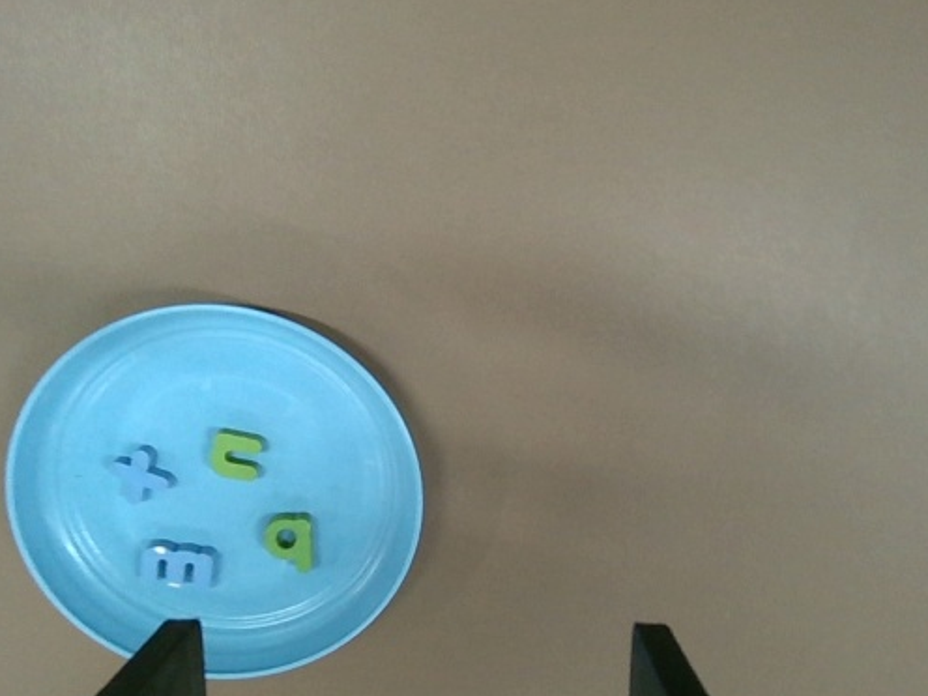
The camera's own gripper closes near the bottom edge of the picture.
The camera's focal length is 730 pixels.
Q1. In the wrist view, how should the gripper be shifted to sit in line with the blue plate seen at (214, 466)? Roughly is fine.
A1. 0.11 m left; 0.01 m up

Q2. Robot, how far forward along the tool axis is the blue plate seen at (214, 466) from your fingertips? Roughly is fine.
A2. 0.20 m

